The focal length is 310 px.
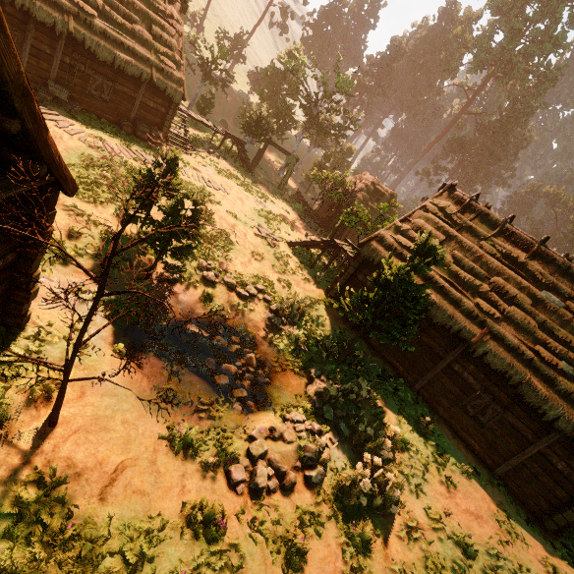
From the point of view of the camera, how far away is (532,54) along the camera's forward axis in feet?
153

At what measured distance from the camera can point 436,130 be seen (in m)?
78.4

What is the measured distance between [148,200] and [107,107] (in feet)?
37.9

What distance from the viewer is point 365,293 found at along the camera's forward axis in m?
11.7

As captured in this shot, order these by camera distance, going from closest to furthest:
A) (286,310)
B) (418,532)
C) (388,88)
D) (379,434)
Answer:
(418,532), (379,434), (286,310), (388,88)

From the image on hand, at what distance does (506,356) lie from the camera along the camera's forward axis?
37.2ft

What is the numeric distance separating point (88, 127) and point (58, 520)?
17466mm

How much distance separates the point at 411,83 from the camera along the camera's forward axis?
210 feet

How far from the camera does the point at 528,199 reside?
61163mm

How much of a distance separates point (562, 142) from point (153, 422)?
10209 cm

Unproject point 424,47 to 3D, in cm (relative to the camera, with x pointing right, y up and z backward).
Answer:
(2671, 4641, -6194)

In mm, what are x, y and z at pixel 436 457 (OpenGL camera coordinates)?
(5230, -5955, -10673)

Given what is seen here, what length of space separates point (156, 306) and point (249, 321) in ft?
12.3

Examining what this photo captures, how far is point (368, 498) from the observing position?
861 cm

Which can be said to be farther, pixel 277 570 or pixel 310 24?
pixel 310 24

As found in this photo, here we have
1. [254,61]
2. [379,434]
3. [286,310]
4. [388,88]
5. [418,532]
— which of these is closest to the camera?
[418,532]

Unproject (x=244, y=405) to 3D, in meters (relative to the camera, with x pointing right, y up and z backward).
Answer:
(-1.32, -3.70, -9.72)

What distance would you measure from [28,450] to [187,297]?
22.2 ft

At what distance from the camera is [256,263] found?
15884mm

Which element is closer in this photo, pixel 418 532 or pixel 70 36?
pixel 418 532

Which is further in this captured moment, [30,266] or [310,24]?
[310,24]

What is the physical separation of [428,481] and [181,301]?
10.3 meters

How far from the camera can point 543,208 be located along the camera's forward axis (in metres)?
75.6
